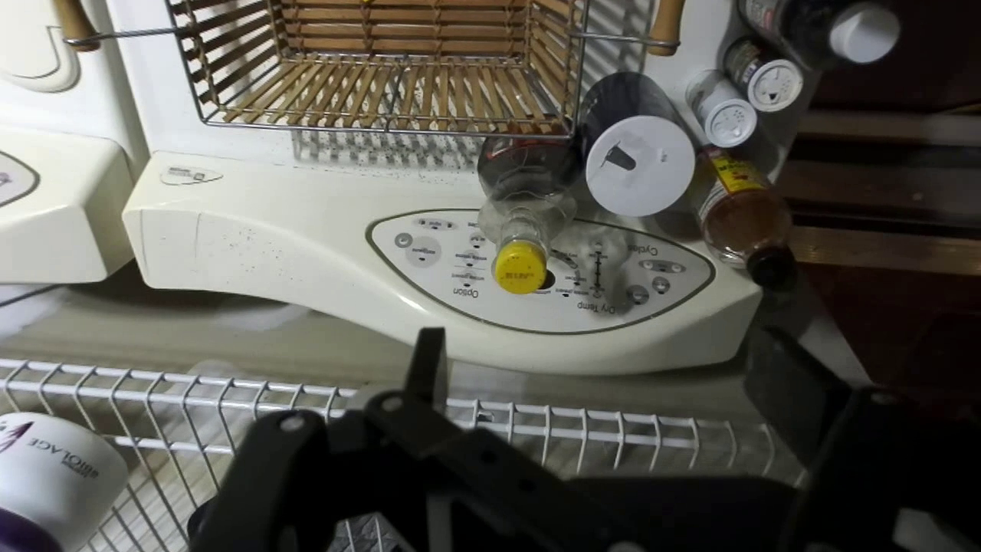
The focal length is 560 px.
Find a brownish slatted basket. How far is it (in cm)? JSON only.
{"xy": [379, 66], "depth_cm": 53.7}
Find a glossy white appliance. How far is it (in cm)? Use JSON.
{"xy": [322, 221], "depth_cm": 58.2}
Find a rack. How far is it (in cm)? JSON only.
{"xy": [175, 418], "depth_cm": 40.2}
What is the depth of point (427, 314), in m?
0.55
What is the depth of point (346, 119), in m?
0.49
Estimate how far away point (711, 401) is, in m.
0.82
